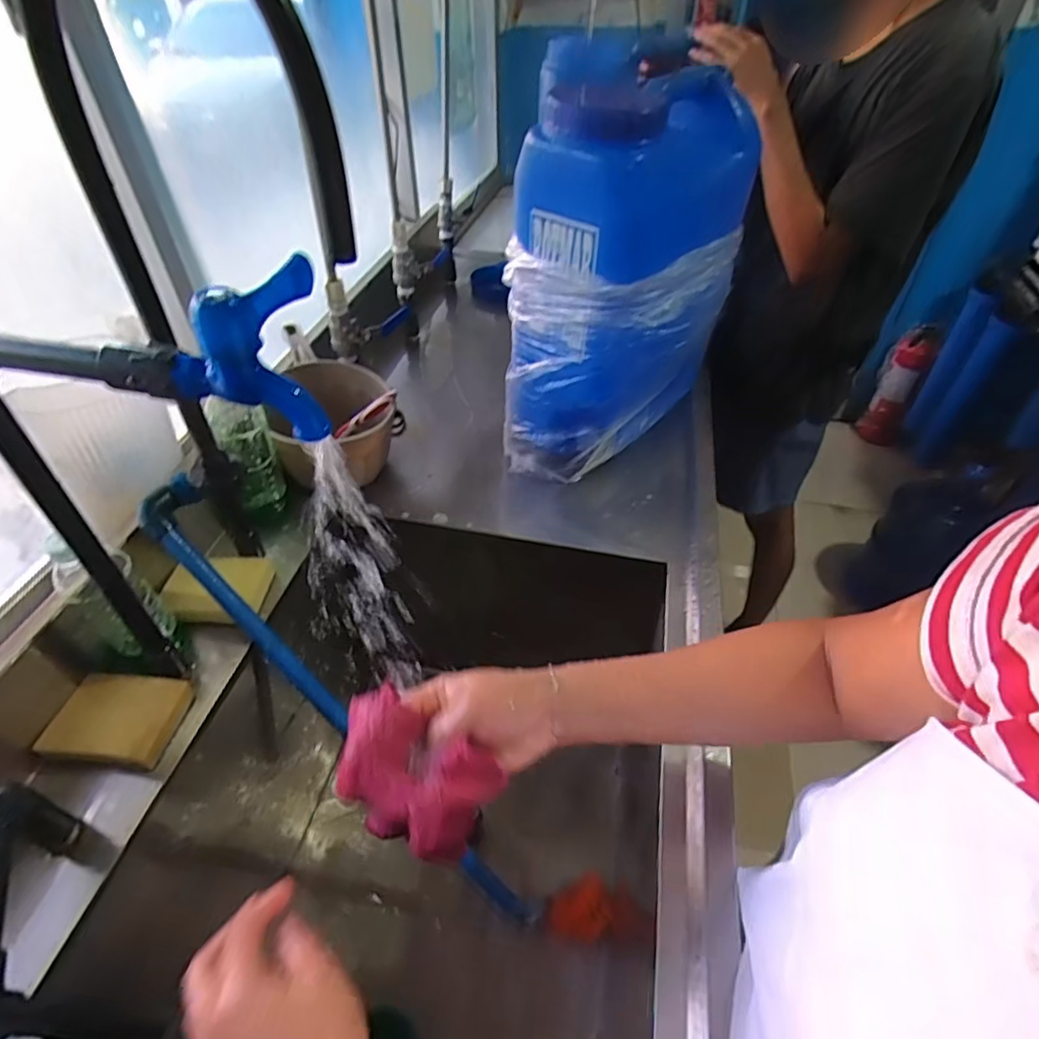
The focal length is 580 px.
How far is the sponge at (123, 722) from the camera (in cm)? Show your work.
Endpoints: (32, 749), (193, 689)
Real span ≈ 15.6 cm
Span in pixels = √((193 − 32)² + (749 − 689)²) = 172 px
Depth = focal length × real span / span in pixels = 580 × 15.6 / 172 = 52.6 cm
